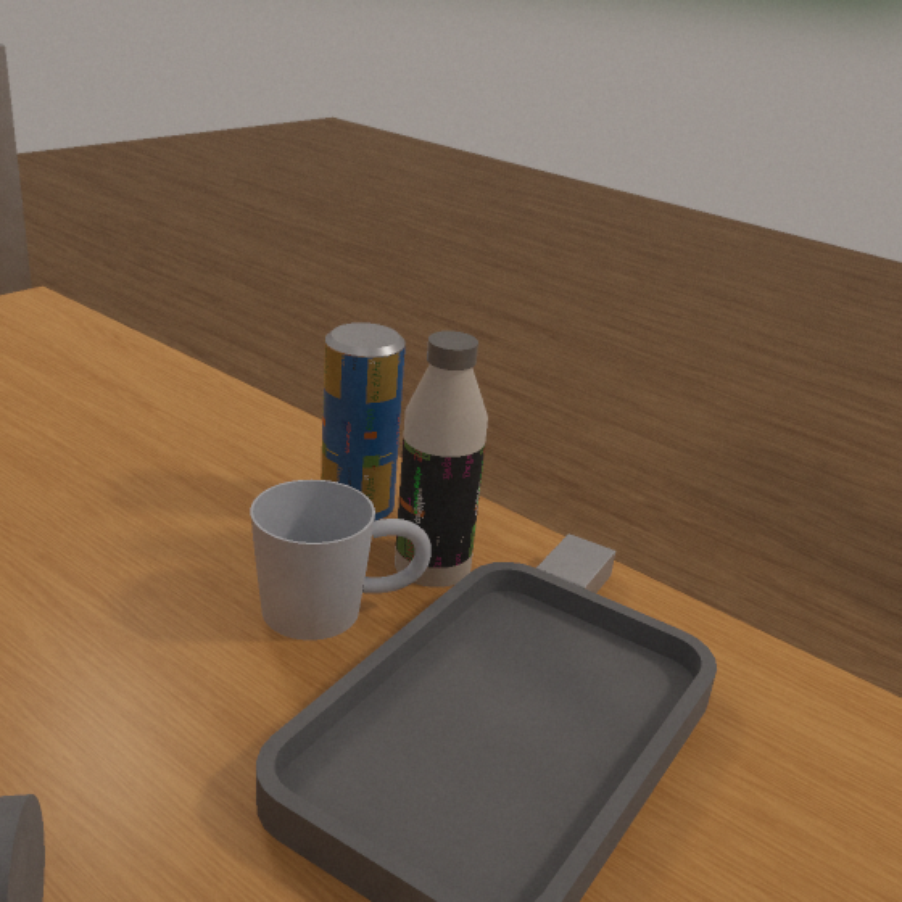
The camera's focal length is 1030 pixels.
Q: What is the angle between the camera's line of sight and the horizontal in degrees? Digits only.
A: 28
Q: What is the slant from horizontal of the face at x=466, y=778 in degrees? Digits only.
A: 0
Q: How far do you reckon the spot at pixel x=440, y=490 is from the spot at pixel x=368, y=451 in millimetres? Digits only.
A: 82
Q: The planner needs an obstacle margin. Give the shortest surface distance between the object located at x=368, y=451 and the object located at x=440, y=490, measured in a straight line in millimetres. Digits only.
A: 33
